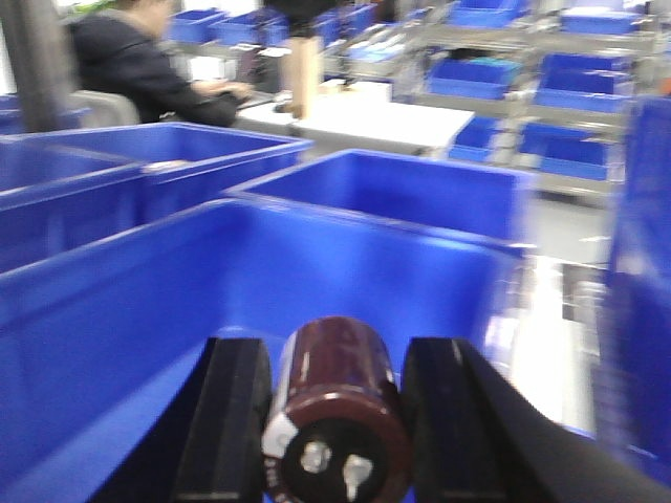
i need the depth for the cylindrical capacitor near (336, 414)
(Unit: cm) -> about 10.3 cm
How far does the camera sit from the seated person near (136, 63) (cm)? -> about 153.9 cm
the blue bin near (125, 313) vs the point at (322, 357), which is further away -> the blue bin near (125, 313)
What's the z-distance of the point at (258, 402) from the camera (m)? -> about 0.097 m
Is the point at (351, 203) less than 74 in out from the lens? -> yep
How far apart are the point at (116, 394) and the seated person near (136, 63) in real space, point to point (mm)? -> about 1321 mm
